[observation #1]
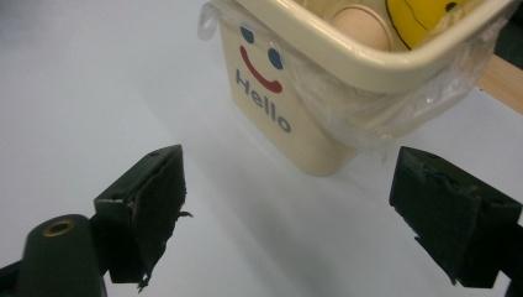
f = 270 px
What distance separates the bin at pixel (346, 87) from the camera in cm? About 12.8cm
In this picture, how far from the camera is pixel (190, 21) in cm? About 33.5cm
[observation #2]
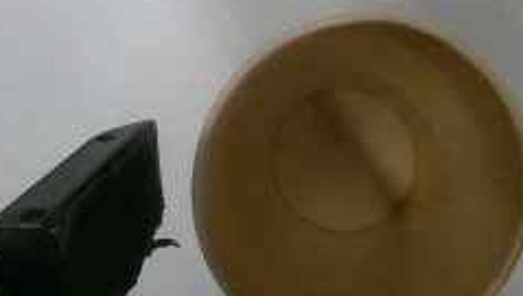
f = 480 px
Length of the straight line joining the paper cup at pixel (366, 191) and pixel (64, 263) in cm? About 12.8cm
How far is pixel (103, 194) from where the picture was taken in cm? About 7.5cm
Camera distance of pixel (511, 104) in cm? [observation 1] About 31.2cm
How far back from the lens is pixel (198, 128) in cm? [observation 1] About 26.2cm
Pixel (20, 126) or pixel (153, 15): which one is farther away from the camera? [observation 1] Pixel (153, 15)
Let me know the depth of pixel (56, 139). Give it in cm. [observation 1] About 25.1cm
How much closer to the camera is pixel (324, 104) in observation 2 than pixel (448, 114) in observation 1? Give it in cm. 10.2cm
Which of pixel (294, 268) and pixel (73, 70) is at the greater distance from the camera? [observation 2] Pixel (73, 70)
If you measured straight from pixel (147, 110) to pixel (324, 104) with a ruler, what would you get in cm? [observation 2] About 6.9cm
